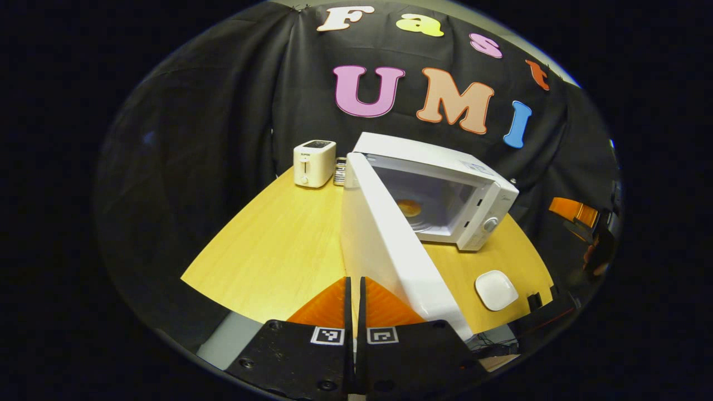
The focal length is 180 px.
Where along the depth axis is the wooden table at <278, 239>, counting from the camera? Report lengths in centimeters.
40.2
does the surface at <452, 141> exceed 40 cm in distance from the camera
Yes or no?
yes
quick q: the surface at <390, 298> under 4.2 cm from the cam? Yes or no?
no
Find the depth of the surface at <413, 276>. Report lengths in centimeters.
11.1
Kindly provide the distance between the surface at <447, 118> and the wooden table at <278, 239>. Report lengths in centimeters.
80.0
